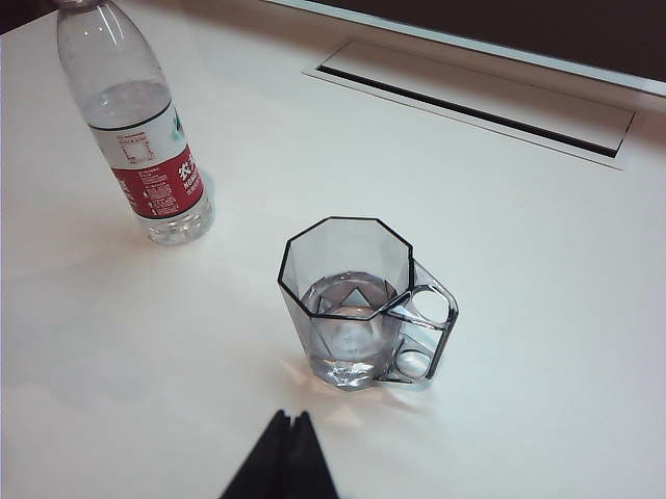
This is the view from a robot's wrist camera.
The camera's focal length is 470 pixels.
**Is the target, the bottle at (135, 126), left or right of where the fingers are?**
Left

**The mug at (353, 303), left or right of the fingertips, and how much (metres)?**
Right 0.015 m

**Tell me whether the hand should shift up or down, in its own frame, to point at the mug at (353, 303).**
Down

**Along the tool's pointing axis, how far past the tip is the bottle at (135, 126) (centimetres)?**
Approximately 26.4 cm

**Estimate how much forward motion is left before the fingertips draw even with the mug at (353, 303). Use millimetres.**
Approximately 210 mm

